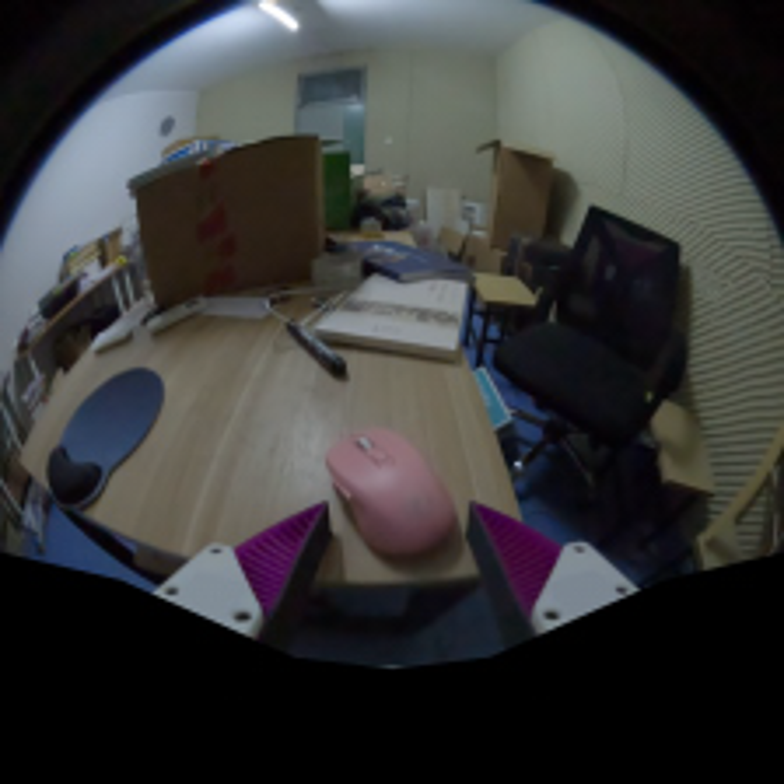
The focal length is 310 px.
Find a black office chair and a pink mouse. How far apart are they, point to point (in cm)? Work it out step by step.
Black office chair: at (596, 344), depth ≈ 93.9 cm
Pink mouse: at (393, 491), depth ≈ 17.8 cm
Offset in the image plane ≈ 78.9 cm
Depth offset = 93.9 - 17.8 = 76.1 cm
Total distance = sqrt(offset in the image plane^2 + depth offset^2) = sqrt(78.9^2 + 76.1^2) = 109.6 cm
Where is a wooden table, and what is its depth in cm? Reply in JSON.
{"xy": [246, 421], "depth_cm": 27.1}
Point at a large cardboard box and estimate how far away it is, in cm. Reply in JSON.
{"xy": [229, 211], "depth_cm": 45.0}
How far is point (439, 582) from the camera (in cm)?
16.9
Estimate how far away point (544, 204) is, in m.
1.57
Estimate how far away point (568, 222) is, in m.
1.57
